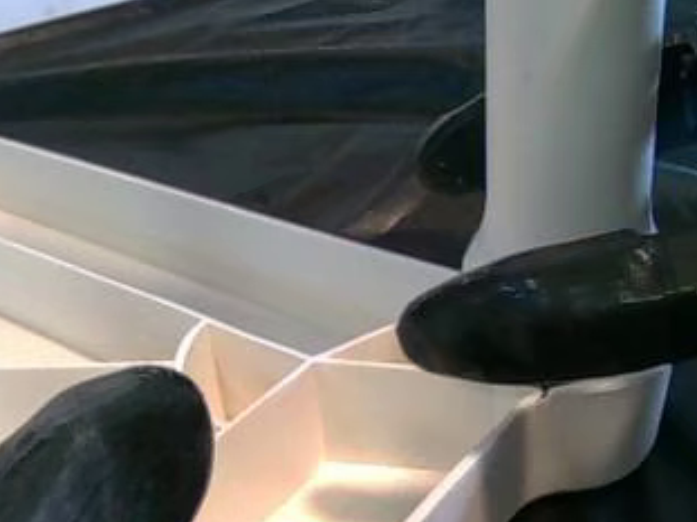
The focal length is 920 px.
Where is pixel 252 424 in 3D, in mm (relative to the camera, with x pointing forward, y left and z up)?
(206, 22, -37)

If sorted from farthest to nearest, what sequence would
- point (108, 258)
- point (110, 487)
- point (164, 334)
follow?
point (108, 258)
point (164, 334)
point (110, 487)

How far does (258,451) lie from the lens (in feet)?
0.678

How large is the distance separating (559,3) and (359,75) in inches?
12.00

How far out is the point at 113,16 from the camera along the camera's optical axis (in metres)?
0.634

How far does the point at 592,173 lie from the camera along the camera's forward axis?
0.607 feet

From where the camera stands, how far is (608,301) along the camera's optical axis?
0.538 ft

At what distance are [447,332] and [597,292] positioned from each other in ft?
0.108

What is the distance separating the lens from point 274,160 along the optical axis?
0.401 metres

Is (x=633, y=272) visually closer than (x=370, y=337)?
Yes

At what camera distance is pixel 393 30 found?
532mm

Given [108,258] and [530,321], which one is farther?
[108,258]

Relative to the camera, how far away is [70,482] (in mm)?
73

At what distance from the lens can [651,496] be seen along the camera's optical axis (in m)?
0.202

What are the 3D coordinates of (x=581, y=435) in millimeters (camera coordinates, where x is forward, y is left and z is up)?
(201, -52, -39)

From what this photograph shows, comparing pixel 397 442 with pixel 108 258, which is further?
pixel 108 258

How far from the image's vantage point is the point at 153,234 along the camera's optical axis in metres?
0.299

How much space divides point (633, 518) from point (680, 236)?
0.070m

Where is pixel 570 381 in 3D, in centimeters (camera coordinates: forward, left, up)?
(17.8, -4.4, -2.4)

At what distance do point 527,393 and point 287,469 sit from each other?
0.193 feet

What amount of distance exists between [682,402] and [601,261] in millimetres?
79

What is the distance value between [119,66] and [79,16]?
0.493 feet

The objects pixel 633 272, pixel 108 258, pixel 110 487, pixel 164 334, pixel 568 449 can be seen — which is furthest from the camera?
pixel 108 258
